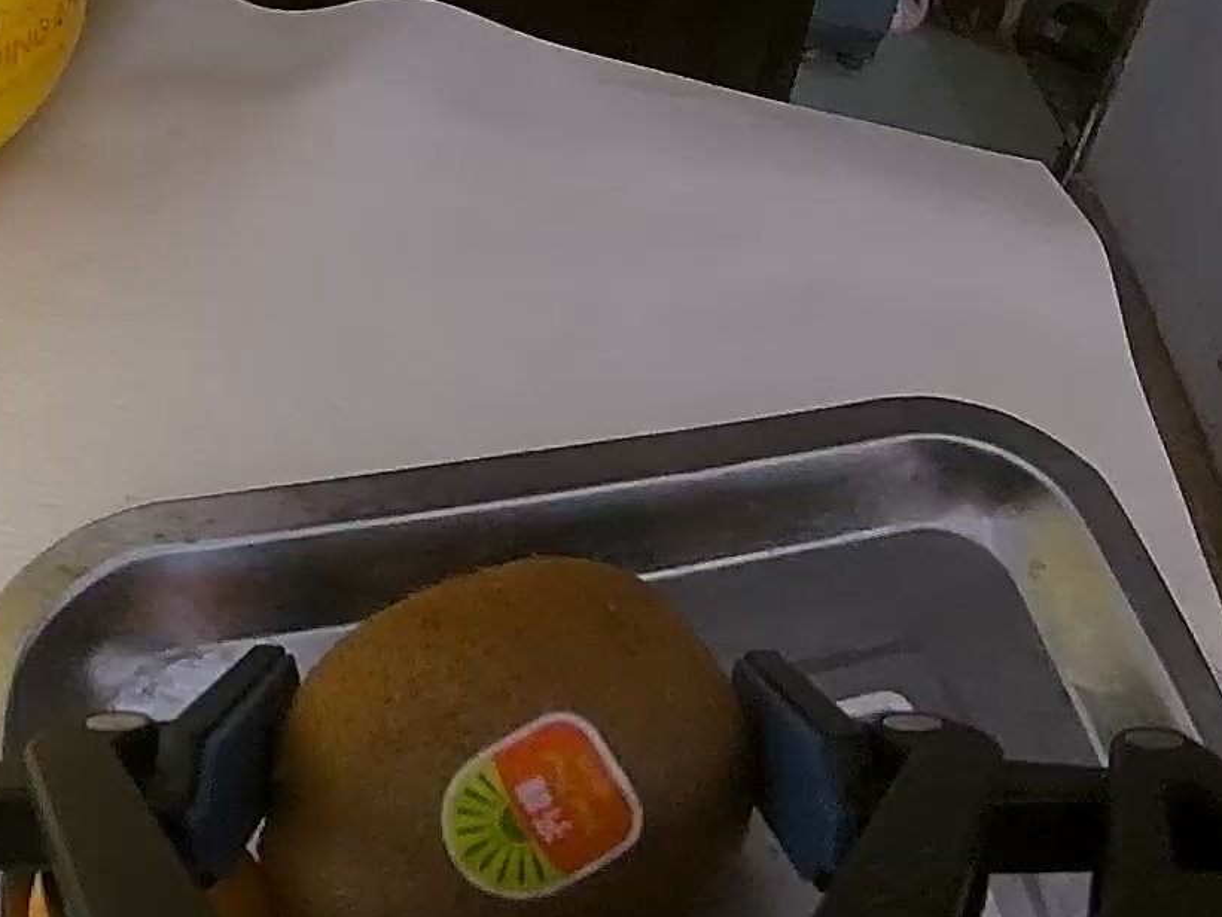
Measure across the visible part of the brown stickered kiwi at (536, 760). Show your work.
Actual size ≈ 5.4 cm
Opposite edges: (276, 752), (750, 768)
Size in pixels = sqrt((750 - 276)^2 + (768 - 752)^2) = 474 px
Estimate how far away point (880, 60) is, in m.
1.821
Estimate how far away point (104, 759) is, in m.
0.091
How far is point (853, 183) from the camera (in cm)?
30.3
